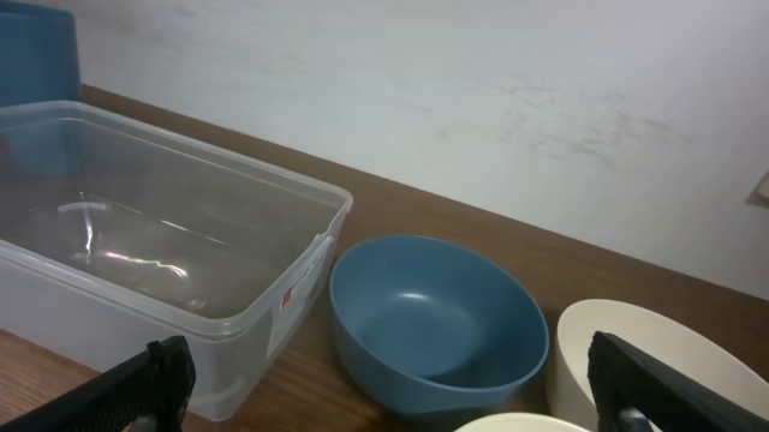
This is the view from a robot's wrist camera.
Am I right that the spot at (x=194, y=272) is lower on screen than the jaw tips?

no

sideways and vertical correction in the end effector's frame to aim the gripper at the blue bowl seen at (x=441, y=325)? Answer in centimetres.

right 5.5 cm / down 17.2 cm

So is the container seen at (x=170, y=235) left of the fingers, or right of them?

left

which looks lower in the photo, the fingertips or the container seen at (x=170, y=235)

the fingertips

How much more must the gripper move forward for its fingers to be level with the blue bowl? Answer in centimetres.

around 21.4 cm

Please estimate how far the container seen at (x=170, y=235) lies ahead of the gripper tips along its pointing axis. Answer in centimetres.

around 27.6 cm

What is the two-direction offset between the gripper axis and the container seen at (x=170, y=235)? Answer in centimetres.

left 21.6 cm / down 11.2 cm

